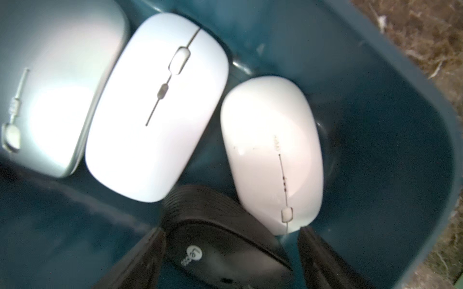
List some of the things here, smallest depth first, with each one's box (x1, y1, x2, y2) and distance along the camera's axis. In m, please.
1. white computer mouse: [85, 13, 229, 202]; 0.089 m
2. black computer mouse: [162, 185, 293, 289]; 0.089 m
3. white computer mouse: [221, 76, 323, 235]; 0.095 m
4. blue plastic bin: [0, 0, 462, 289]; 0.119 m

